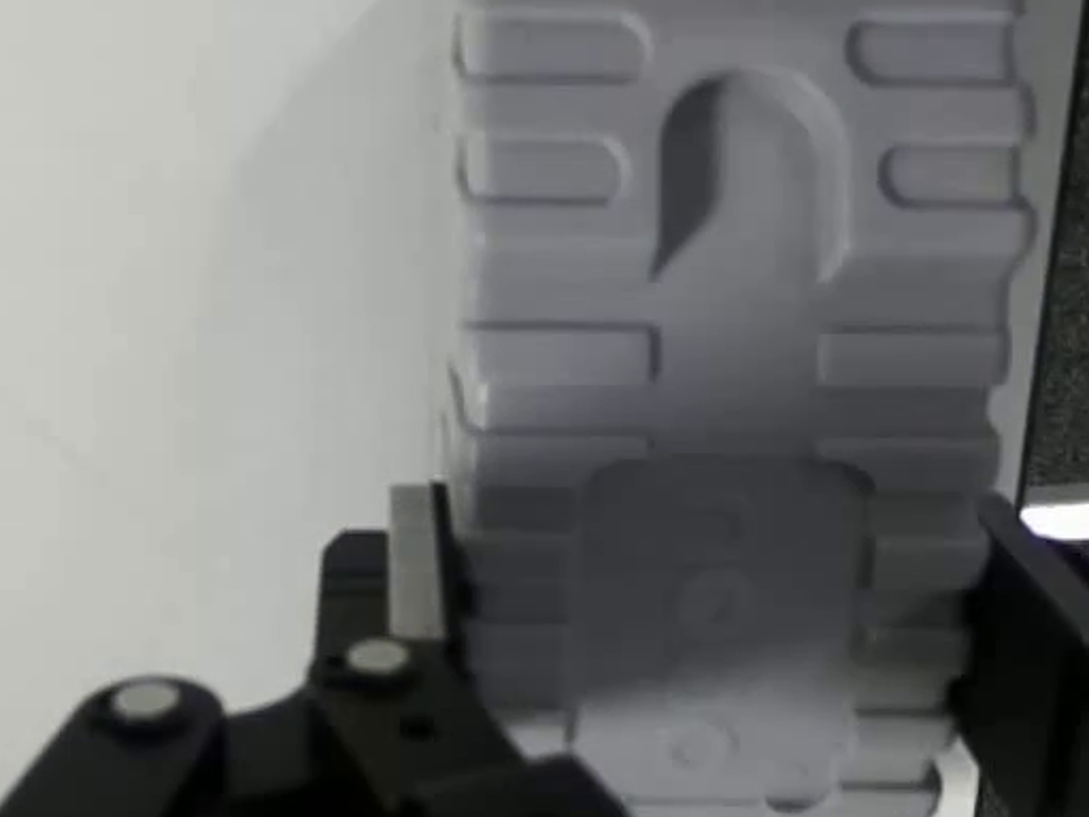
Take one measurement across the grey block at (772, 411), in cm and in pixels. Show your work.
Physical span: about 5.4 cm
Opposite edges: (447, 410), (987, 412)
Span in the image = sqrt((987 - 447)^2 + (412 - 410)^2) = 540 px
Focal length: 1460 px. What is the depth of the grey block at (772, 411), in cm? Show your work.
Distance from the camera = focal length * physical span / span in the image = 1460 * 5.4 / 540 = 14.6 cm
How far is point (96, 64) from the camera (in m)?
0.18
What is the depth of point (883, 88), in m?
0.14
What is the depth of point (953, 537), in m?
0.15
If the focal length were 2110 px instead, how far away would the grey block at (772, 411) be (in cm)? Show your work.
Distance from the camera = focal length * physical span / span in the image = 2110 * 5.4 / 540 = 21.1 cm
